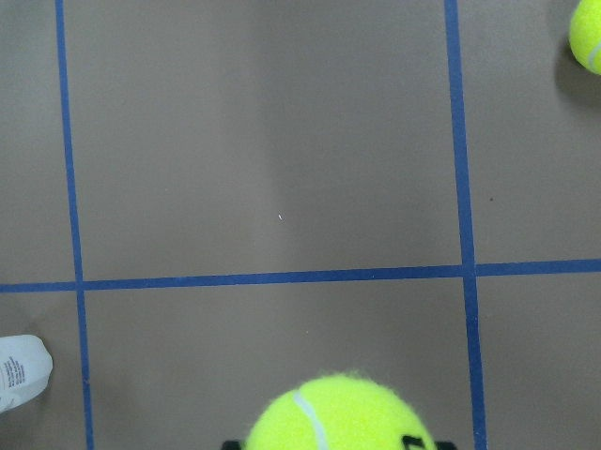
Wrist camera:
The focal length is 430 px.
**Question:** I need to know which of pixel (123,258) and pixel (325,56) is farther from the camera.
**Answer:** pixel (123,258)

**Question:** Can you measure pixel (456,161) to pixel (118,105) in m? A rough figure will do. Leave out the unit.
**Answer:** 0.34

**Question:** Which one is more distant from the lens: pixel (192,427) or pixel (456,161)?
**Answer:** pixel (192,427)

**Question:** Pixel (153,113) — depth in m? A rough figure will do. Leave out the unit.
**Answer:** 0.44

**Question:** Can you see whether pixel (486,53) or pixel (118,105) is farther from the camera?
**Answer:** pixel (118,105)

